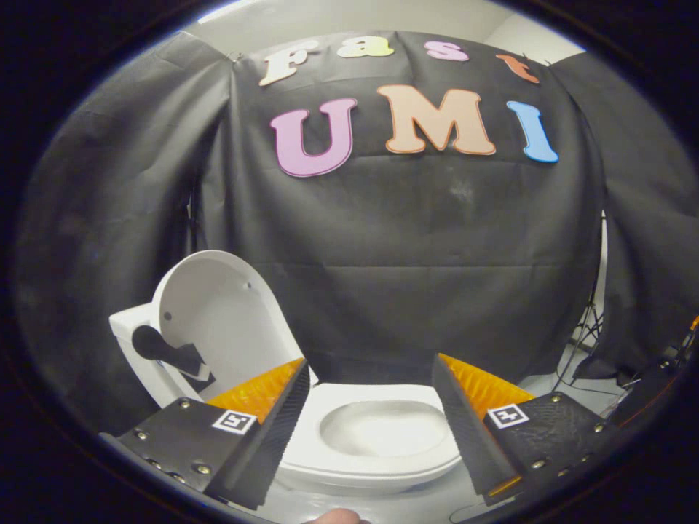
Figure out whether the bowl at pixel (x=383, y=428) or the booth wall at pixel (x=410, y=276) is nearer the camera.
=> the bowl
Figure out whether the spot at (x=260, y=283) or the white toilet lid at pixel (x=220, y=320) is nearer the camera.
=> the white toilet lid at pixel (x=220, y=320)
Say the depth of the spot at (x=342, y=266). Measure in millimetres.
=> 732 millimetres
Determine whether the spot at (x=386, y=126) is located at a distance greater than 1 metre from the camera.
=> nope
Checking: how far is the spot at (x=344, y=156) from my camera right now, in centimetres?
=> 67.6 centimetres
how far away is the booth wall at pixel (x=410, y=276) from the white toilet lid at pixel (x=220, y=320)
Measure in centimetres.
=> 52.5 centimetres
